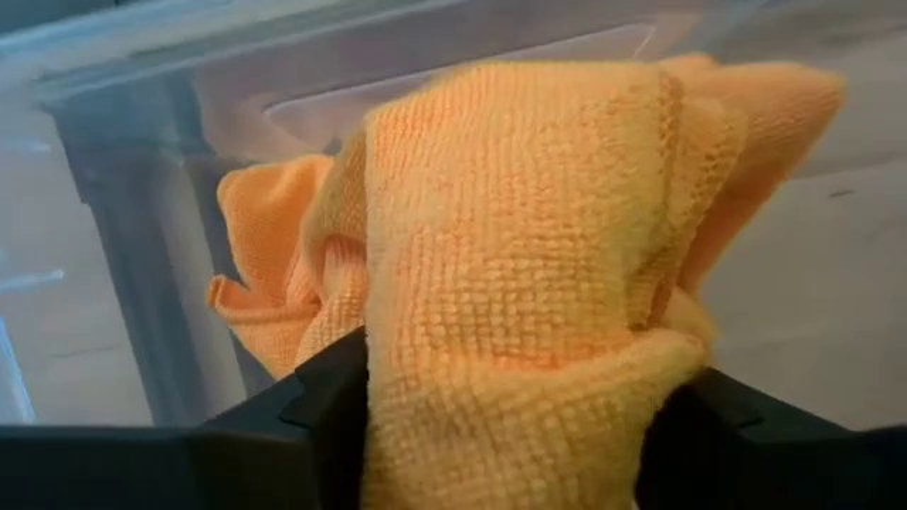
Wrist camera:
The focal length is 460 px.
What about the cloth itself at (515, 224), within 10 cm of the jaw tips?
yes
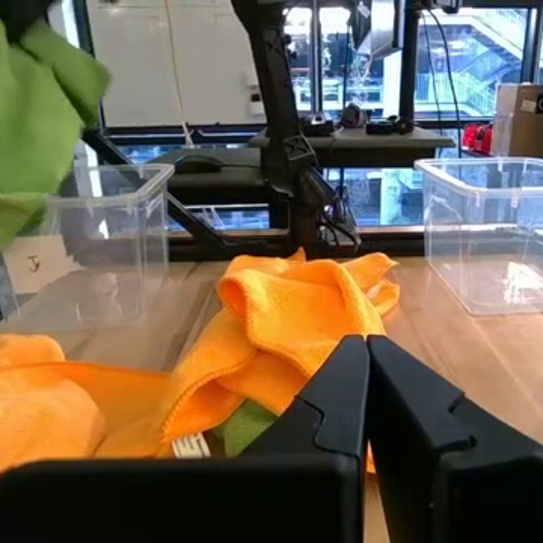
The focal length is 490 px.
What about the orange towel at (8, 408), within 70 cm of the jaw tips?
yes
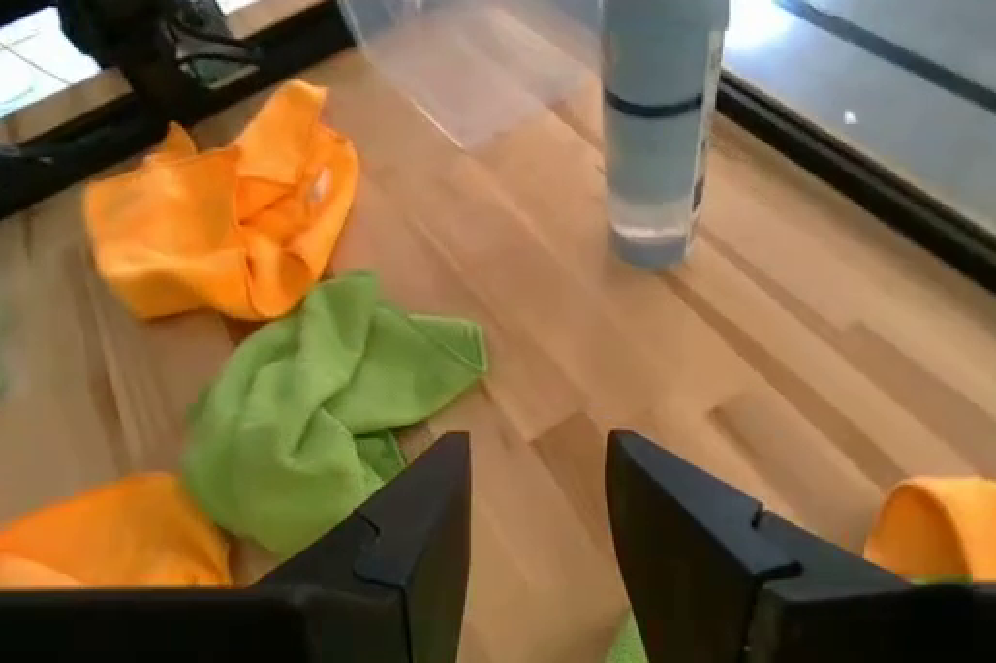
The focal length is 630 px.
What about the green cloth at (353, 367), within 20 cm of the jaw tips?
no
